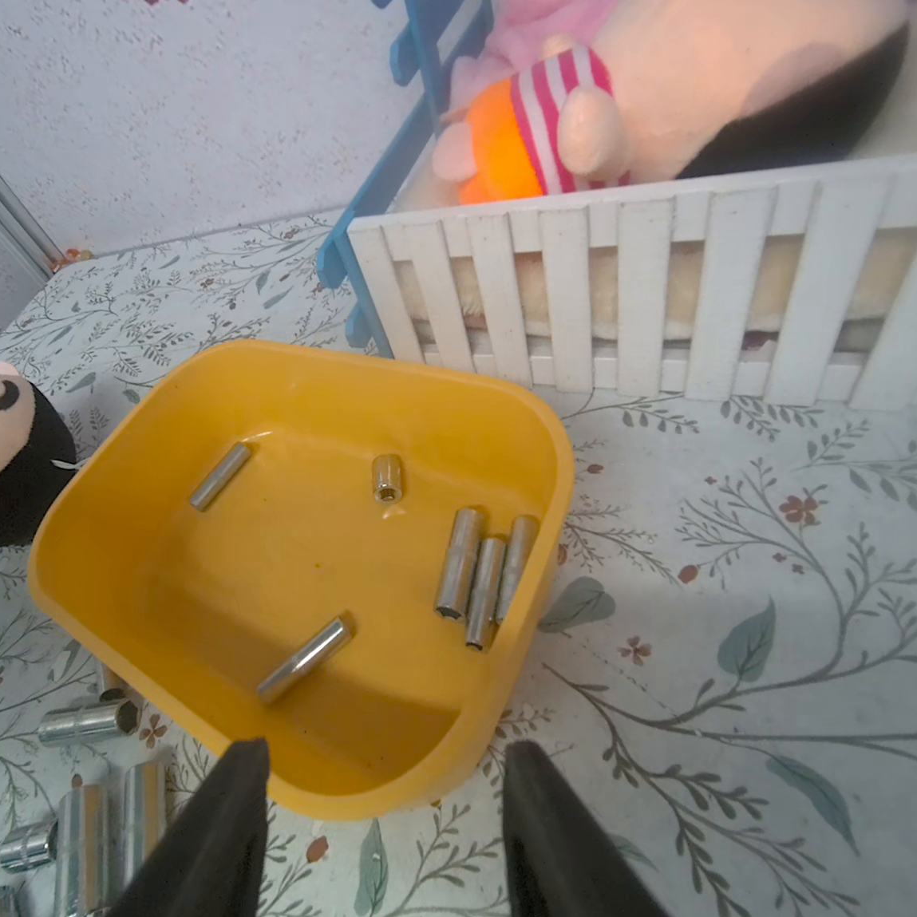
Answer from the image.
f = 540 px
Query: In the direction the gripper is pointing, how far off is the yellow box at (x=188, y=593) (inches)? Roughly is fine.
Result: 7 inches
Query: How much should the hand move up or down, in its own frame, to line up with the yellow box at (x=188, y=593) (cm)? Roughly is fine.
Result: down by 10 centimetres
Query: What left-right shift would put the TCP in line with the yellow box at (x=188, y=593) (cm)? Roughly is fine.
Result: left by 11 centimetres
